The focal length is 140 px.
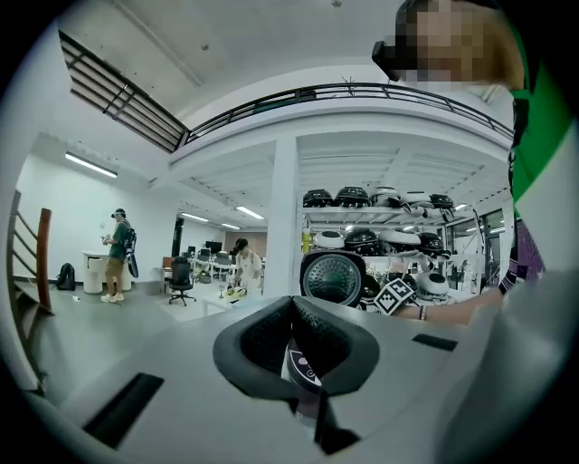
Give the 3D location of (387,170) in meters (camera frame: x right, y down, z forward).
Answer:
(1.733, -1.051, 2.023)

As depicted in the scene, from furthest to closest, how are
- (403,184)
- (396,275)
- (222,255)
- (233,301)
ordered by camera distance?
1. (222,255)
2. (403,184)
3. (233,301)
4. (396,275)

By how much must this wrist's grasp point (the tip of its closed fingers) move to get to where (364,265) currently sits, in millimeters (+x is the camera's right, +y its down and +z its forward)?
(279, 87, 375)

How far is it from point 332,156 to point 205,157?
6.291 feet

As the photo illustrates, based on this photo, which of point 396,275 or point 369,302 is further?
point 396,275

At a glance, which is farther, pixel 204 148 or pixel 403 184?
pixel 403 184

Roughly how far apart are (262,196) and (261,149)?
82.75 inches

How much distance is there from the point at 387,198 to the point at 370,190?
7.083 feet

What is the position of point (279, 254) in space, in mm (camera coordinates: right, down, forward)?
(-93, 204, 1133)

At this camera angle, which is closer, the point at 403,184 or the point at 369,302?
the point at 369,302

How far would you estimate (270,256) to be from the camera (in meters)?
1.152

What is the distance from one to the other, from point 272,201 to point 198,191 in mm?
2683

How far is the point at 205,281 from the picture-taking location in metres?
4.833

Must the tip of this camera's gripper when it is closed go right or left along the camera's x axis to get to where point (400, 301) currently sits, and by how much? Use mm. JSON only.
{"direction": "right", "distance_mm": 260}

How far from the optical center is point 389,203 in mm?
1041

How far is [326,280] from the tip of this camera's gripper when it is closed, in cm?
47.0

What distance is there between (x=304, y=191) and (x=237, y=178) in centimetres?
155.0

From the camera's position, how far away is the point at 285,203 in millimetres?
1193

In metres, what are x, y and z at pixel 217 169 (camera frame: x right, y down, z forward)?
(-1.206, -1.013, 2.013)

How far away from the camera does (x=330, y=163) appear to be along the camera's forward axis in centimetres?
211.5

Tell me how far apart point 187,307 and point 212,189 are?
9.969ft

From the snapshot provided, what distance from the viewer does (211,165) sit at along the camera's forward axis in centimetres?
187.8

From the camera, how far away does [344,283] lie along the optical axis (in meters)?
0.513

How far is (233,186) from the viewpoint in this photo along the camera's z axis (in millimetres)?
3100

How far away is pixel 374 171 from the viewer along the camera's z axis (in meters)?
2.152

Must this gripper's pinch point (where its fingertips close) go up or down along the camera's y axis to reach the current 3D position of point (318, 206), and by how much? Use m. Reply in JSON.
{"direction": "up", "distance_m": 0.270}

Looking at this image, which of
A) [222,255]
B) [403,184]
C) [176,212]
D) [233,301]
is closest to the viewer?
[233,301]
